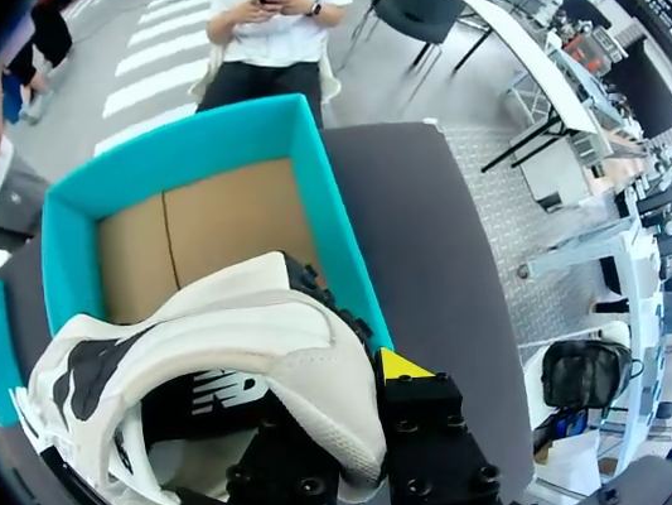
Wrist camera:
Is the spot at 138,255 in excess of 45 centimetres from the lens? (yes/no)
No.

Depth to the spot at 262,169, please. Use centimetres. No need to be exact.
38 centimetres.

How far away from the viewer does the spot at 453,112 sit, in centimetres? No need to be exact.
157 centimetres.

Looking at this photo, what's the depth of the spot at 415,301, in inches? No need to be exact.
16 inches.

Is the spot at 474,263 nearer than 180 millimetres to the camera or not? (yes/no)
No.

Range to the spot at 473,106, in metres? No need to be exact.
1.65 metres.

